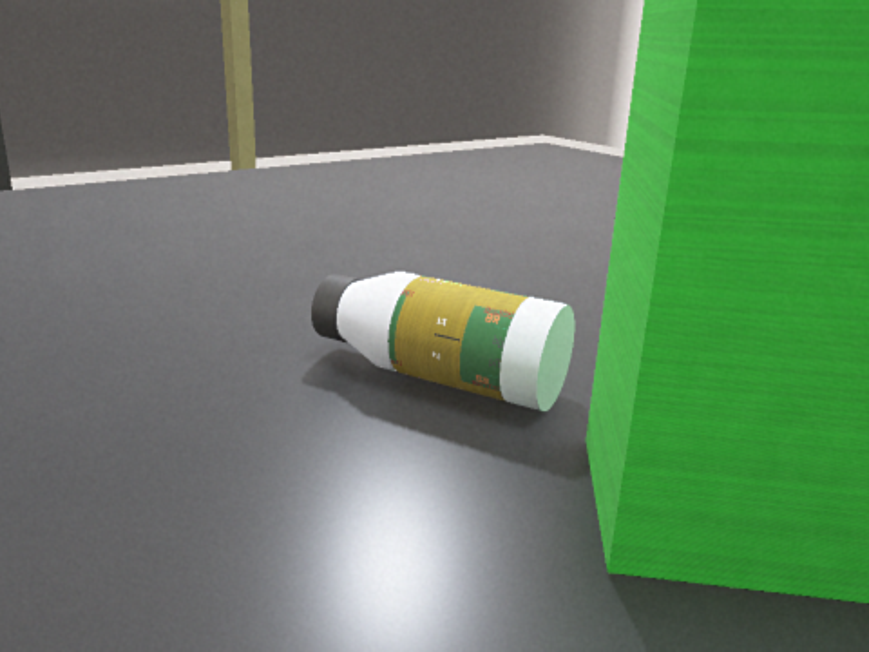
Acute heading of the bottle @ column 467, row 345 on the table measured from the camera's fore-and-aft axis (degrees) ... 63°
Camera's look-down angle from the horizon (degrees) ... 22°
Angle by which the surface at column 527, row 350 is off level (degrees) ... 64°
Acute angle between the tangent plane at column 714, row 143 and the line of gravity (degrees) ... 0°
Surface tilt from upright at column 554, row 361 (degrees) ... 0°
